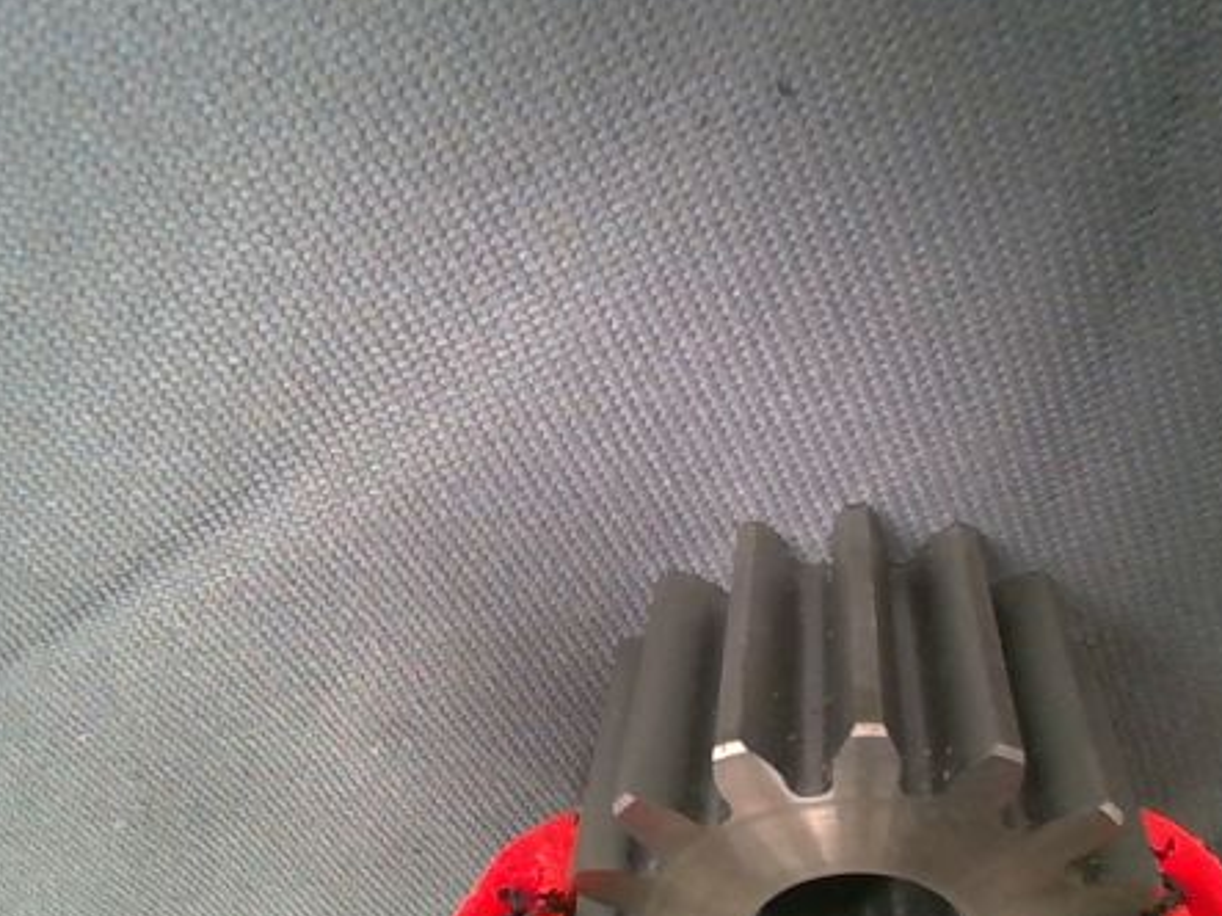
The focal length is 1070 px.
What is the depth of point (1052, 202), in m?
0.070
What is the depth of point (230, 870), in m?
0.111
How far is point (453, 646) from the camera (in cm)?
9.3
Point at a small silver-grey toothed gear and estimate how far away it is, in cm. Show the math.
Position in the image: (859, 820)
Endpoints: (587, 790), (1133, 806)
Apparent size = √((1133 - 587)² + (806 - 790)²) = 546 px
Physical size ≈ 4.0 cm
Distance from the camera = focal length × physical size / apparent size = 1070 × 4.0 / 546 = 7.8 cm
